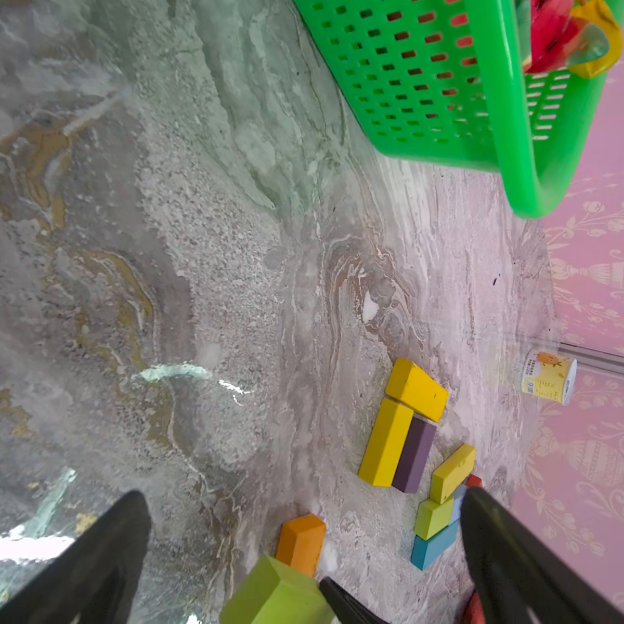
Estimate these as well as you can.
Prompt: Would the hand remain short of the pale yellow block at (x=453, y=471) following a 50 centimeters forward move along its axis? (yes/no)
Response: no

Prompt: Left or right of the claw is the purple block at (x=418, y=443)?
Response: right

Prompt: Along the hand's own axes, what displacement gets it to the green block at (x=280, y=594)? (Unit: centimeters) Leave out the unit. Use signs: + is right and up and forward.
Response: (-1.1, -8.1, +1.8)

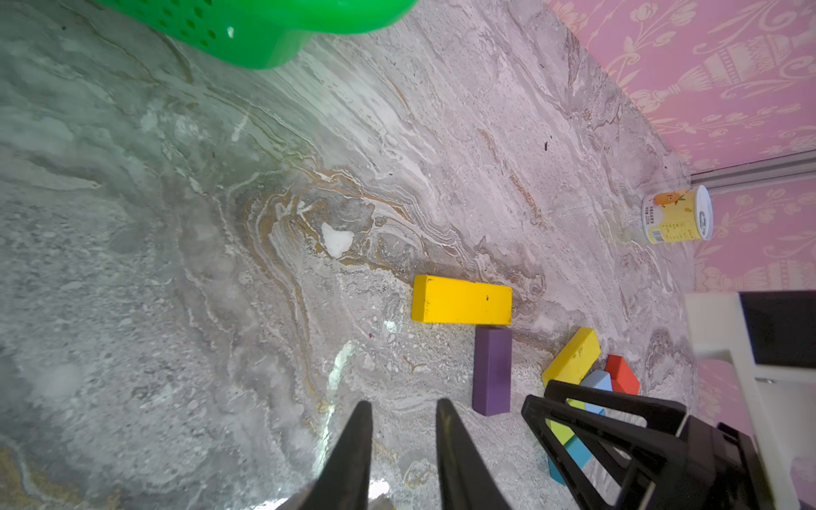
Prompt: Would the hand remain short of the light blue block at (x=602, y=376) following a 9.1 centimeters forward move along its axis? (yes/no)
Response: yes

Prompt: Left or right of the claw is the light blue block at (x=602, y=376)?
Response: right

